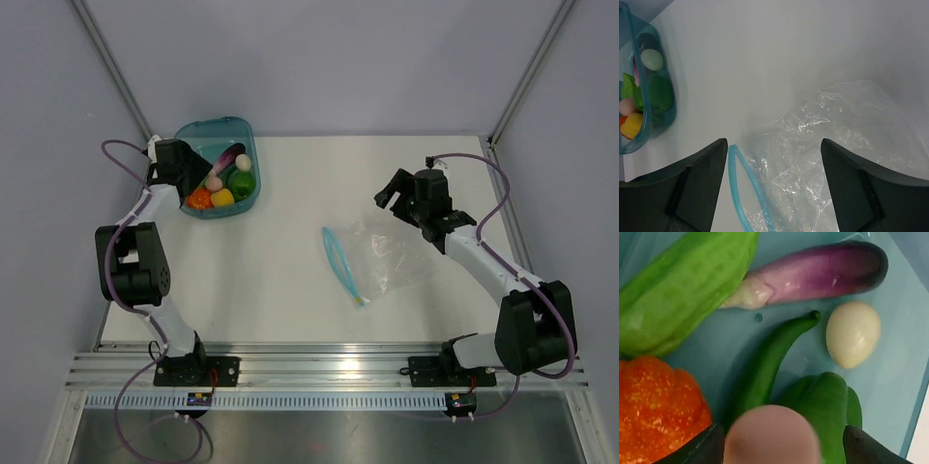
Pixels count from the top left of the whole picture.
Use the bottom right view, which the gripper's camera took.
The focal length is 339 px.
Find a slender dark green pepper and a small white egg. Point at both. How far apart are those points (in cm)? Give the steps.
Slender dark green pepper: at (773, 358), depth ≈ 26.0 cm
Small white egg: at (852, 334), depth ≈ 28.9 cm
Offset across the image ≈ 7.0 cm
Depth offset = 28.9 − 26.0 = 2.9 cm
Total distance = √(offset across the image² + depth offset²) = √(7.0² + 2.9²) = 7.6 cm
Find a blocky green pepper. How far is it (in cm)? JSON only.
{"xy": [828, 415], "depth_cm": 25.3}
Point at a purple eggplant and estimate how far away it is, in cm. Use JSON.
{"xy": [815, 271], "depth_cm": 26.5}
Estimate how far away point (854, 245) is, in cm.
28.7
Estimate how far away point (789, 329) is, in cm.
27.6
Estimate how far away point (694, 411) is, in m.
0.196
